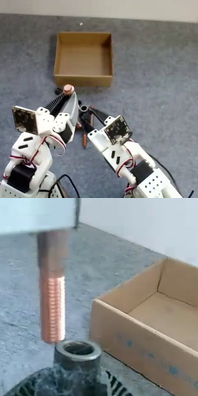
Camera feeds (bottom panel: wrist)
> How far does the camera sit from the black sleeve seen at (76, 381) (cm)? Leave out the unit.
10.5
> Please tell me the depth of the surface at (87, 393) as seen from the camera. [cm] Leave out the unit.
10.8
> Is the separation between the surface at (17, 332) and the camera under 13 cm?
No
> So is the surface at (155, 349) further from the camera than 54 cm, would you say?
No
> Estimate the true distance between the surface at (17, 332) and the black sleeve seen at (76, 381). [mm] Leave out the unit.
211
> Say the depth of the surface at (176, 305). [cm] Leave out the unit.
37.3
